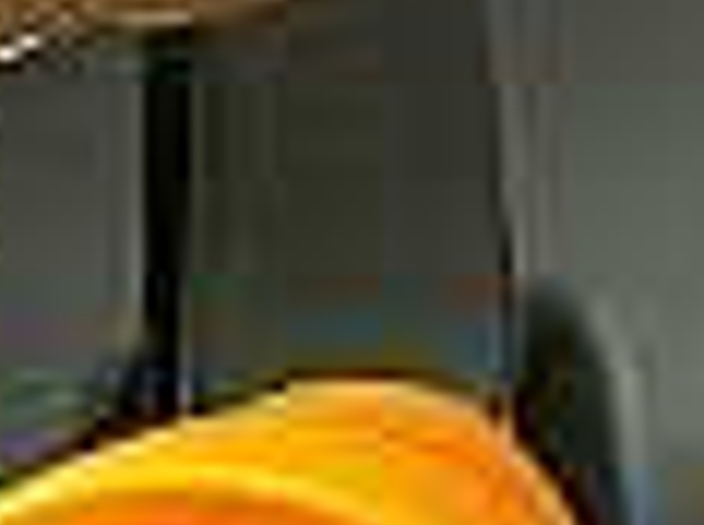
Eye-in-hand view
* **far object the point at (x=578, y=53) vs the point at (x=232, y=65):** the point at (x=232, y=65)
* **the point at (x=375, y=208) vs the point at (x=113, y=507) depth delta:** 39.4 cm
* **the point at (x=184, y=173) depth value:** 58.5 cm
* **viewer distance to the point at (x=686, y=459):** 40.2 cm
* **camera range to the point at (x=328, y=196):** 54.5 cm
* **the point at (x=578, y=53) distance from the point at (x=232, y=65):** 21.7 cm
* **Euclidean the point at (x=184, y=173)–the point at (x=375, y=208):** 11.7 cm
